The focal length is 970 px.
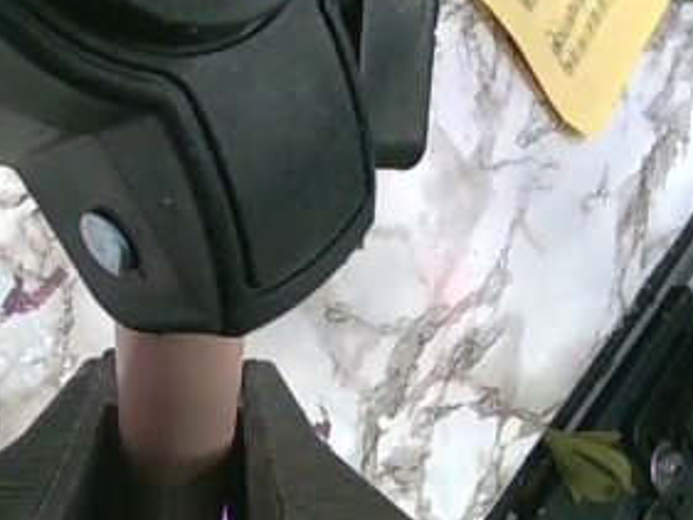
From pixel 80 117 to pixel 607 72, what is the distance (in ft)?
1.664

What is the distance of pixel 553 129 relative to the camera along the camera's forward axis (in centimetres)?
50.3

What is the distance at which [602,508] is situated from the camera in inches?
19.50

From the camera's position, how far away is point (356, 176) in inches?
2.93

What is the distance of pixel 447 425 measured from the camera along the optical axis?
42.9cm

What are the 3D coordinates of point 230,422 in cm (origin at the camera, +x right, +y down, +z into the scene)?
(-1.3, 1.9, 11.0)

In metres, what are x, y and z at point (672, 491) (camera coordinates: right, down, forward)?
(0.168, 0.121, 0.527)

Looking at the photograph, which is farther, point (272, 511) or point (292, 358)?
point (292, 358)

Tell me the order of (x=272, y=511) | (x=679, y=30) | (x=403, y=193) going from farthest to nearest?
1. (x=679, y=30)
2. (x=403, y=193)
3. (x=272, y=511)

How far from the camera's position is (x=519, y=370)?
0.466 m

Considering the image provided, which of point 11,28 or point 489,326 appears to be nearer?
point 11,28

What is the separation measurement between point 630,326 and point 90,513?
47.9 cm

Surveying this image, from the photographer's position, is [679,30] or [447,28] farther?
[679,30]

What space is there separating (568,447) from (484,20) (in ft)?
0.682

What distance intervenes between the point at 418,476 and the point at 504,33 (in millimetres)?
218

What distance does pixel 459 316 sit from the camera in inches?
17.38

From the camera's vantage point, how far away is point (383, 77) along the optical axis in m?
0.083

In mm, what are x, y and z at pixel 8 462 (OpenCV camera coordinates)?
(-35, 21, 97)

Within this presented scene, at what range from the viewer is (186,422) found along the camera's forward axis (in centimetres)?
10.6

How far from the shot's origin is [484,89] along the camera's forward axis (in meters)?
0.469

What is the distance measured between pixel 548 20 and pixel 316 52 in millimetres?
458

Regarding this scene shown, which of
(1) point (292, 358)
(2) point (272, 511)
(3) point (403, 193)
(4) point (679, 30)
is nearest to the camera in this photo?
(2) point (272, 511)
